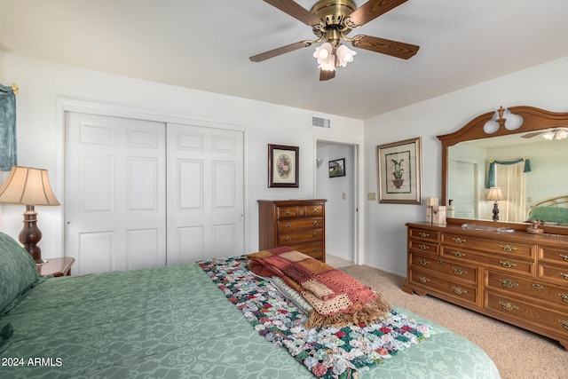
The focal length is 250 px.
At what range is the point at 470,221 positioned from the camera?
297cm

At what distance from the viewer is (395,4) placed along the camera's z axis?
4.19ft

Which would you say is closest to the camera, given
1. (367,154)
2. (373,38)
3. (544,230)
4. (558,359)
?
(373,38)

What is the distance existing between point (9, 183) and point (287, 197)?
2.78 meters

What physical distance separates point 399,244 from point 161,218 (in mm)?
3302

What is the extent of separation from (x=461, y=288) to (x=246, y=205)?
2591 millimetres

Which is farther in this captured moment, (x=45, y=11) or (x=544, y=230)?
(x=544, y=230)

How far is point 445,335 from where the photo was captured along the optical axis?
989mm

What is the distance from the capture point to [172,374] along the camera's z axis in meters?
0.75

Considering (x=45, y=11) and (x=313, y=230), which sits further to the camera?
(x=313, y=230)

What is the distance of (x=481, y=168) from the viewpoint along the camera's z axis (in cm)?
292

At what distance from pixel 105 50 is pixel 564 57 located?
413 cm

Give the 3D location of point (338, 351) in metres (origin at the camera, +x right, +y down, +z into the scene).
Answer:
(0.19, 0.55, 0.87)

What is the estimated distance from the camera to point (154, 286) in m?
1.46

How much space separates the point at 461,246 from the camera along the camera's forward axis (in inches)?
105

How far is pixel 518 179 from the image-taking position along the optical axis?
262 centimetres

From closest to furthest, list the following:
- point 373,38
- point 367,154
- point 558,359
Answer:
point 373,38 < point 558,359 < point 367,154

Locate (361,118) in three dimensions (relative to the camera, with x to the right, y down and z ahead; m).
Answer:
(1.32, -1.21, 4.32)

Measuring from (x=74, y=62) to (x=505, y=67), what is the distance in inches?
166

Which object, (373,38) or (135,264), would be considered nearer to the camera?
(373,38)

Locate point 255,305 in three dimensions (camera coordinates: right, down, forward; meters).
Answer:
(-0.14, 0.55, 1.20)

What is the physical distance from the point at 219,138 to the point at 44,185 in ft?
5.77

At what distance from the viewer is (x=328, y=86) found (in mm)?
2965
